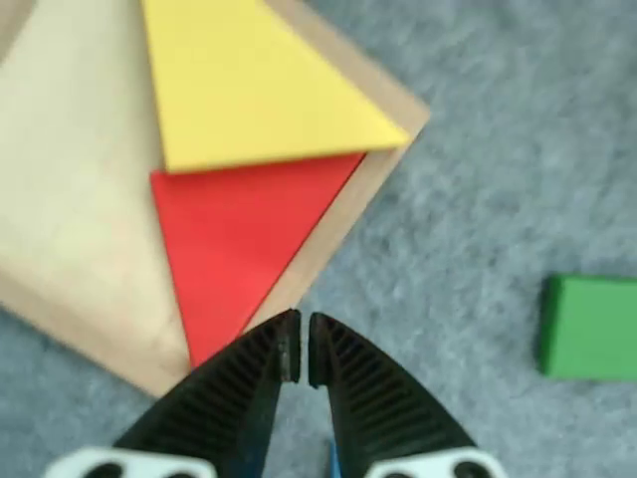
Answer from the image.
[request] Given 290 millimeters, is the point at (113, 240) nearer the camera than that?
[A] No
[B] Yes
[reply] B
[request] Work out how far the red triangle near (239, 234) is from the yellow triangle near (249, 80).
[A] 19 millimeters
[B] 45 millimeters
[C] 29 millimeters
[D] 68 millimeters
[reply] B
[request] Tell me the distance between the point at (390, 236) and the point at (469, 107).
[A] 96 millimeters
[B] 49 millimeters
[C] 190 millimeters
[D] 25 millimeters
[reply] B
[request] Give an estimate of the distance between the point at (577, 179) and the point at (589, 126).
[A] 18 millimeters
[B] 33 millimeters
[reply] A
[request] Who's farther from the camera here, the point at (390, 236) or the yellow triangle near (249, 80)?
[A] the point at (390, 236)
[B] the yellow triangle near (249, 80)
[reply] A
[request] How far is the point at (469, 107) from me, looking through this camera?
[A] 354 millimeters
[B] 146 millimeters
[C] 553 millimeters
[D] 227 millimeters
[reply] B
